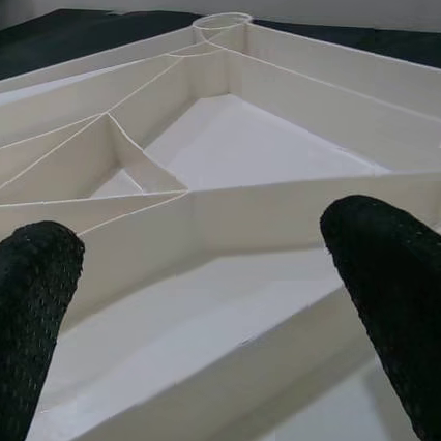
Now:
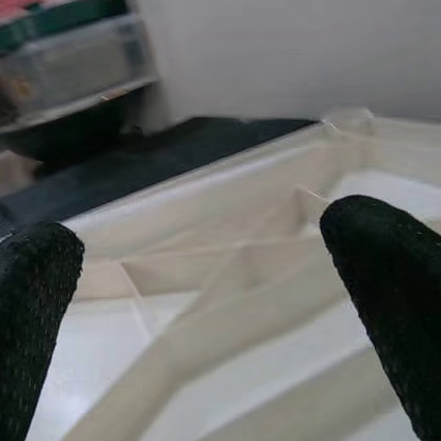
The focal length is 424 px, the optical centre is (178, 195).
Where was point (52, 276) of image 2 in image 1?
on the gripper
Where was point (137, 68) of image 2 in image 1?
out of view
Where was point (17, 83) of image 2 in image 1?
out of view
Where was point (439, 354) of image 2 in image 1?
on the gripper
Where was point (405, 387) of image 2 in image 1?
on the gripper
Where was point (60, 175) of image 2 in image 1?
out of view
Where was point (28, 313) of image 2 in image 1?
on the gripper
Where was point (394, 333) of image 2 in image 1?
on the gripper
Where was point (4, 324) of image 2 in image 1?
on the gripper
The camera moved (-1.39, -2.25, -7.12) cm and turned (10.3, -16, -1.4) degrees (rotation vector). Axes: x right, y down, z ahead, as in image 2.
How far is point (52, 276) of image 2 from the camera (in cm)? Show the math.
Match in image 1: it moves with the camera, so can't triangulate
Depth by eye ≈ 8.5 cm
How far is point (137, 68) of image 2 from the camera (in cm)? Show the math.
Match in image 1: out of view, so can't triangulate
Depth by eye ≈ 94.1 cm
